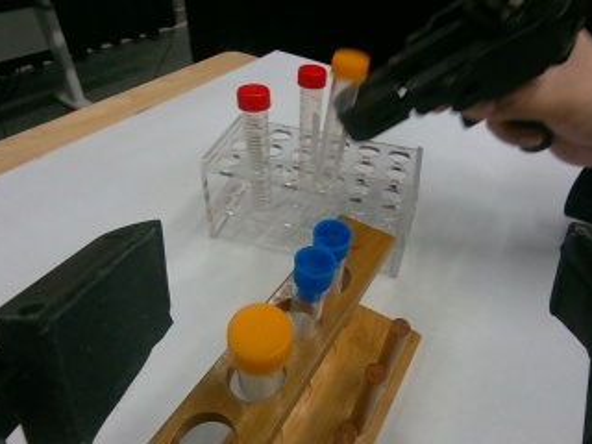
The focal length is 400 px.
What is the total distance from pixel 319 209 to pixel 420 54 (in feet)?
0.400

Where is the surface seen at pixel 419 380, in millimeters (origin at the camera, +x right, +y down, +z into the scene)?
(77, 99, 246)

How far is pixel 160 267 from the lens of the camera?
86 mm

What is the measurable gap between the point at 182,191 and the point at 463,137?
327 mm

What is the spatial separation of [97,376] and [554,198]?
435 mm

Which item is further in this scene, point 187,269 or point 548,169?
point 548,169

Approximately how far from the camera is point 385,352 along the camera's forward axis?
0.658 ft

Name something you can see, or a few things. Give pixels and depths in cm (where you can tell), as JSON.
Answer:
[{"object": "clear rack", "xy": [308, 191]}, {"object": "orange-capped tube", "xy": [259, 341], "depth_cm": 12.4}]

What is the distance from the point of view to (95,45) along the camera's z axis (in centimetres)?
219.0

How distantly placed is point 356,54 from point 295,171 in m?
0.093

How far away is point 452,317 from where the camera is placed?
281 mm

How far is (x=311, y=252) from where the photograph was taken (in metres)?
0.157

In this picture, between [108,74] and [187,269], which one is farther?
[108,74]

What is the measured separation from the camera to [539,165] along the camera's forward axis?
0.429 m

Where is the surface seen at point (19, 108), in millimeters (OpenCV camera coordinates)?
(-1168, -482, 1769)

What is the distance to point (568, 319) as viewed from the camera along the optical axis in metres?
0.081

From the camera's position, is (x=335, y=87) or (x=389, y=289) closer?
(x=335, y=87)

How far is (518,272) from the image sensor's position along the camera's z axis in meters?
0.313
